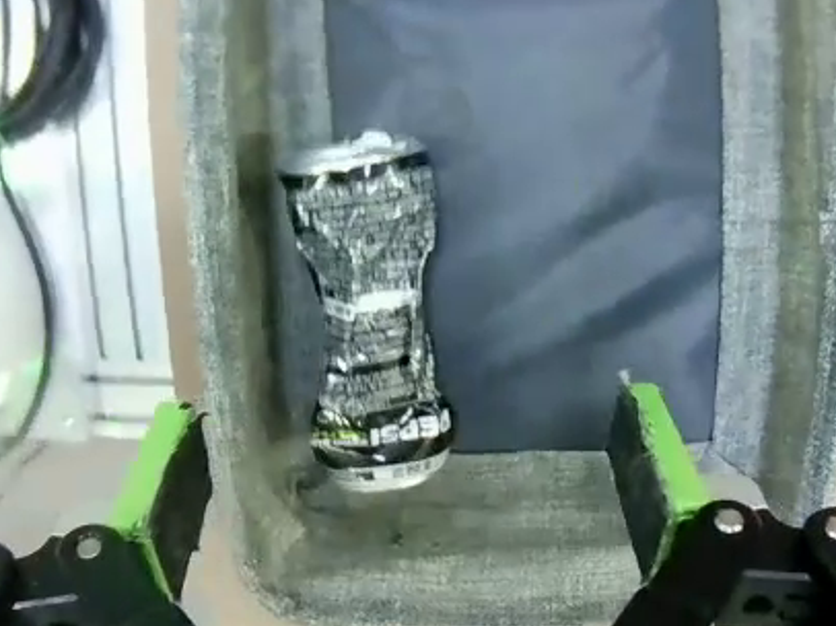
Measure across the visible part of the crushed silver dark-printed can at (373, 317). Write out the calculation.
Physical span ≈ 13.4 cm
Edge pixels: (352, 138), (393, 488)
Span in pixels = √((393 − 352)² + (488 − 138)²) = 352 px
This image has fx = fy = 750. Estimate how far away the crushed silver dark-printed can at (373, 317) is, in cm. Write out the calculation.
Distance from the camera = focal length × physical span / span in pixels = 750 × 13.4 / 352 = 28.6 cm
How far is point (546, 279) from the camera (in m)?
0.303
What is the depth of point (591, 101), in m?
0.291
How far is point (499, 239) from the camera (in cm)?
30.4
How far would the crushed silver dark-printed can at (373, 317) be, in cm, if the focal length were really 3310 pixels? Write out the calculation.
Distance from the camera = focal length × physical span / span in pixels = 3310 × 13.4 / 352 = 126.0 cm
